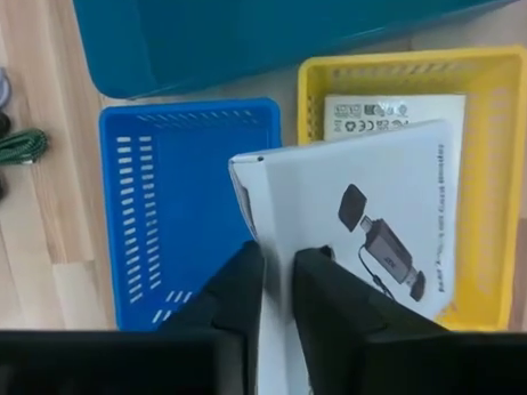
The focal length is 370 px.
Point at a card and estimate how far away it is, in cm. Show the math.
Pixel: (394, 113)
Edge pixels: (325, 117), (463, 117)
Apparent span = 463 - 325 = 138 px
Physical span ≈ 8.3 cm
Distance = focal length × physical span / apparent span = 370 × 8.3 / 138 = 22.3 cm
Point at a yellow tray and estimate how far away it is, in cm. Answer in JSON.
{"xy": [508, 179], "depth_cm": 19.5}
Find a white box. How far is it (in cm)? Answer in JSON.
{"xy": [365, 217], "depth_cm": 13.2}
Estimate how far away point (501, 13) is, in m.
0.229
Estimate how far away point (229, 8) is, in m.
0.261
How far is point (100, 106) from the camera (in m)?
0.292
